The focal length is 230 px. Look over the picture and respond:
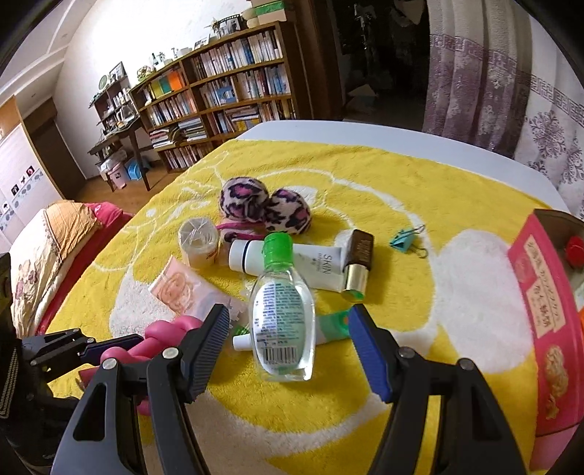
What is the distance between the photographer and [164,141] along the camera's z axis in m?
1.78

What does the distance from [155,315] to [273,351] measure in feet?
0.43

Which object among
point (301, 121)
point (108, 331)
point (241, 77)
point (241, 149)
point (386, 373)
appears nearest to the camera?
point (386, 373)

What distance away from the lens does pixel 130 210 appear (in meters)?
1.79

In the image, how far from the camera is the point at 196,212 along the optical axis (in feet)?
0.91

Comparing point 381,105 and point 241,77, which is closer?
point 241,77

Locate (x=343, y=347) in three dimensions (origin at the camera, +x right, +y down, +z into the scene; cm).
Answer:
(3.5, 7.4, 13.7)

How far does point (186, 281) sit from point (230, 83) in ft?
5.23

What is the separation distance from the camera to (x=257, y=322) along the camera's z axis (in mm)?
128

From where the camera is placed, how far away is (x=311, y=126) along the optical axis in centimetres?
46.0

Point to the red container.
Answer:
(541, 314)

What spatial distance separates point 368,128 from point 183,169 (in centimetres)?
211.9

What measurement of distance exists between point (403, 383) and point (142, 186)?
278.0 cm

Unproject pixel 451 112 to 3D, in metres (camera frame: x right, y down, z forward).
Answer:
(0.438, -0.351, 0.433)

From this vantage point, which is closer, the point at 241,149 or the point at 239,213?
the point at 239,213

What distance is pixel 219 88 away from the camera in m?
1.31

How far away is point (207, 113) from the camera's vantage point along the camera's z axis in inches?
58.10

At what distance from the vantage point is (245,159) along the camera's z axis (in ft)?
1.22

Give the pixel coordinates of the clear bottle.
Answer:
(281,307)

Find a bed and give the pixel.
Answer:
[47,234]
